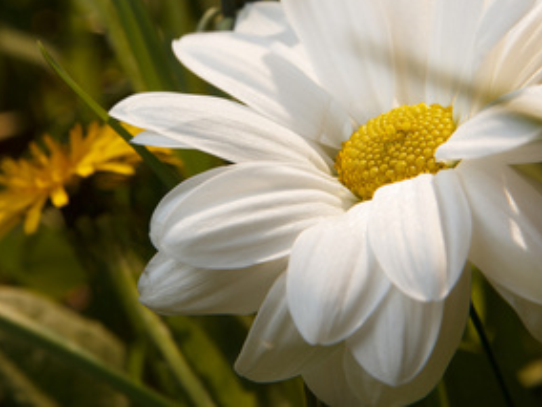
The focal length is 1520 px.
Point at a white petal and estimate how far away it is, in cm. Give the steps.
Location: (218, 128)
Edges: (115, 106), (331, 161)
Span in pixels = √((331 − 115)² + (161 − 106)²) = 223 px
Real span ≈ 2.6 cm
Distance from the camera = focal length × real span ÷ span in pixels = 1520 × 2.6 ÷ 223 = 17.7 cm
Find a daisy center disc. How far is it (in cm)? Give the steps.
Location: (394, 148)
Edges: (340, 178), (451, 115)
Span in pixels = √((451 − 340)² + (178 − 115)²) = 128 px
Real span ≈ 1.5 cm
Distance from the camera = focal length × real span ÷ span in pixels = 1520 × 1.5 ÷ 128 = 17.8 cm
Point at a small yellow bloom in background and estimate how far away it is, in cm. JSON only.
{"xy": [44, 184], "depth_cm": 20.1}
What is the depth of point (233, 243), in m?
0.163
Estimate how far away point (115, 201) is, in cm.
20.3
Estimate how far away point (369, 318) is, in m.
0.158
